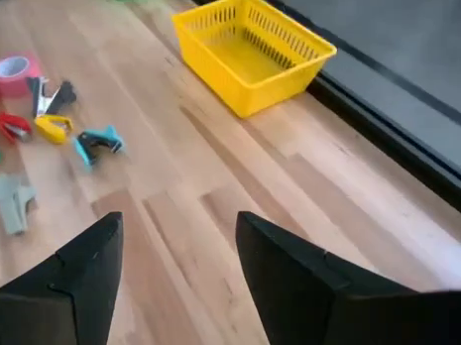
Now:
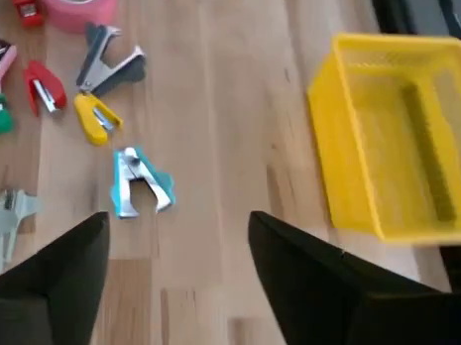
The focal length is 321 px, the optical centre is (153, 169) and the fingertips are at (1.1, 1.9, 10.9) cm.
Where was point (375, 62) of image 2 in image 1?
[212, 24]
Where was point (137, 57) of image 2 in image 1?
[65, 82]
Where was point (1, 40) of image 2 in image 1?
out of view
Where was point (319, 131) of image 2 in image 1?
[202, 74]
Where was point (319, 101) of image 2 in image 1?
[191, 59]
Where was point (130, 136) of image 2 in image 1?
[79, 128]
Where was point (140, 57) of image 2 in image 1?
[67, 83]
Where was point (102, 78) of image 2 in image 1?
[48, 104]
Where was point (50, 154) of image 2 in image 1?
[31, 161]
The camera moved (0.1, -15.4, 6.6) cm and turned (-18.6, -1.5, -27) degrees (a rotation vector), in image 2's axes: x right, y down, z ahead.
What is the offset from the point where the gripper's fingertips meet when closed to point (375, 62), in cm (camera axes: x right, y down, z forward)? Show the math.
In image 1: (212, 24)
Lens distortion: small
Corrected for the turn = (212, 24) rotated by (18.6, 1.5, 27) degrees = (335, -66)
Disparity in y = -66 - 62 = -128 px
Pixels from centre = -66 - 169 = -235 px
Depth = (focal length · move down - pixels from centre · move ahead) / disparity = (321 · (-15.4) - (-235) · 6.6) / (-128) = (-4943.4 - (-1551)) / (-128) = -3392.4 / (-128) = 26.5 cm
Right of the camera ≈ 18.5 cm
Down from the camera ≈ -8.9 cm
From the fingertips = (right, down, depth) - fingertips = (18.5, -8.9, 26.5) - (1.1, 1.9, 10.9) = (17.4, -10.8, 15.6) cm
If I closed now, would that point be between the fingertips? no
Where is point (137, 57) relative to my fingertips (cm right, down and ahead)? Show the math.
In image 1: (65, 82)
Lens distortion: small
Corrected for the turn = (65, 82) rotated by (18.6, 1.5, 27) degrees = (143, -77)
Disparity in y = -77 - 57 = -134 px
Pixels from centre = -77 - 169 = -246 px
Depth = (focal length · move down - pixels from centre · move ahead) / disparity = (321 · (-15.4) - (-246) · 6.6) / (-134) = (-4943.4 - (-1623.6)) / (-134) = -3319.8 / (-134) = 24.8 cm
Right of the camera = (x - centre x) · depth / focal length = (137 - 153) · 24.8 / 321 = -1.2 cm
Down from the camera = (y - centre y) · depth / focal length = (57 - 169) · 24.8 / 321 = -8.7 cm
From the fingertips = (right, down, depth) - fingertips = (-1.2, -8.7, 24.8) - (1.1, 1.9, 10.9) = (-2.3, -10.6, 13.9) cm
If I closed now, would that point be between the fingertips? no
